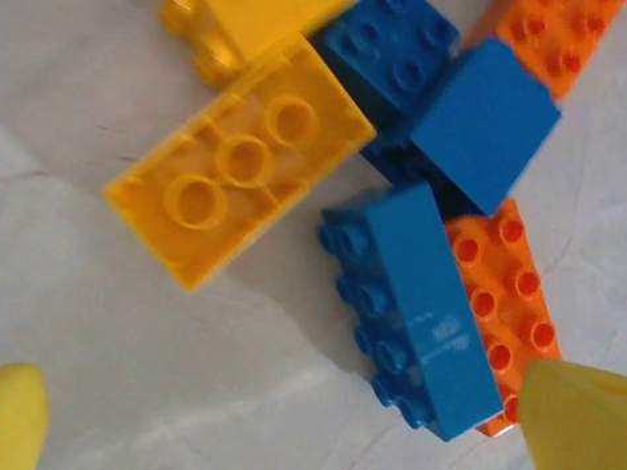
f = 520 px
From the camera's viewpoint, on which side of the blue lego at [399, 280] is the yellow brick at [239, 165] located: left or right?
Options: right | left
left
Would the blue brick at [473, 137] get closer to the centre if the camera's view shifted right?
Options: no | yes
yes
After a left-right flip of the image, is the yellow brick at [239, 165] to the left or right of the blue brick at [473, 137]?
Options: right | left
right
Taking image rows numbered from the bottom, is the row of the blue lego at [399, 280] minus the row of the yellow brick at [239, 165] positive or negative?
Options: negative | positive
negative
